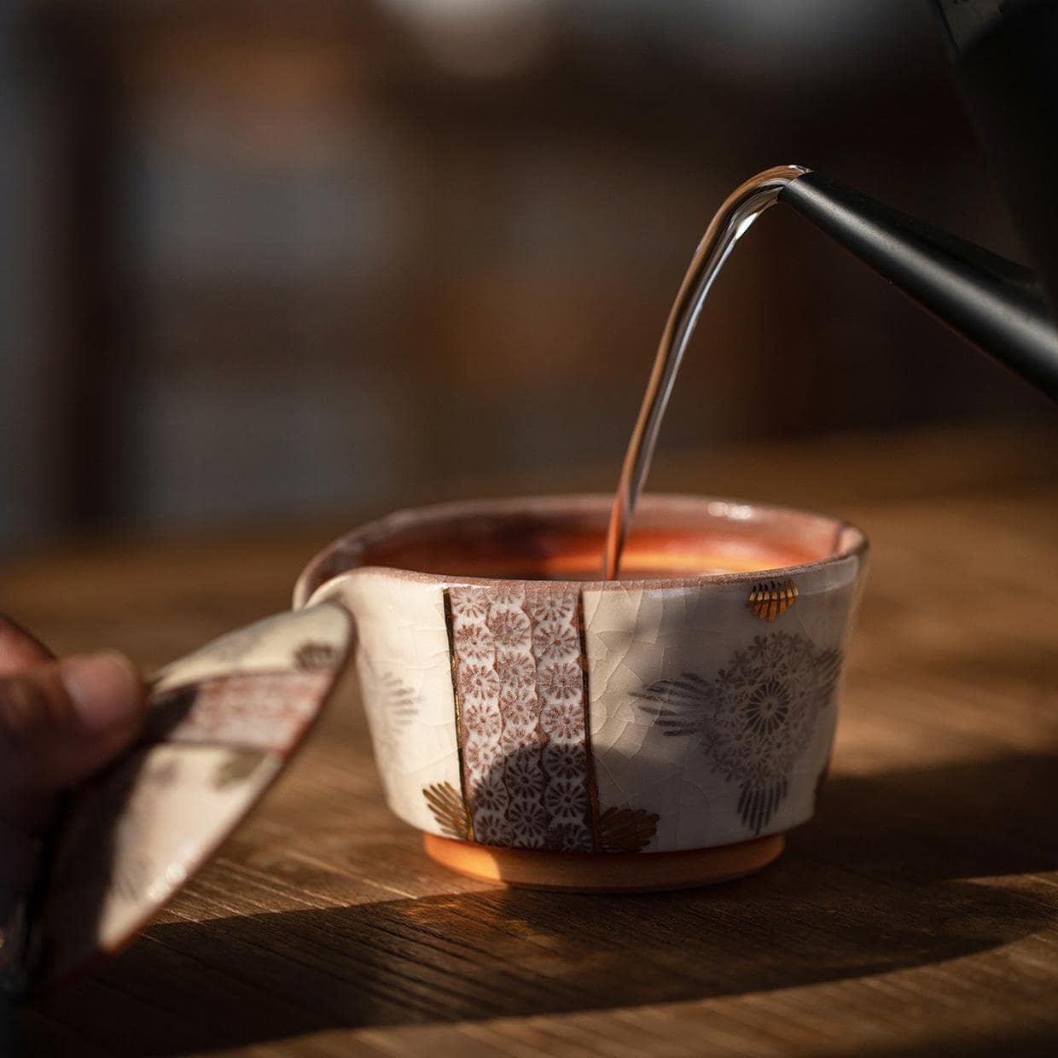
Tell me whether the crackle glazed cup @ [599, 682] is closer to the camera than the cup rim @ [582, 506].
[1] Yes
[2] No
1
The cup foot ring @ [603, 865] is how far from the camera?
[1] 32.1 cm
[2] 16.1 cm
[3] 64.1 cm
1
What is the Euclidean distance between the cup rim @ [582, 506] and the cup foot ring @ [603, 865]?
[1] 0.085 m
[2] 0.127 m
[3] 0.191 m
1
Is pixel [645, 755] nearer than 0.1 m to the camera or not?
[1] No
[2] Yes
1
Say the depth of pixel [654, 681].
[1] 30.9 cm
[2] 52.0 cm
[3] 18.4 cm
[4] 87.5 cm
1
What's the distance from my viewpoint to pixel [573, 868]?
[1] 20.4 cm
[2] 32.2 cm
2
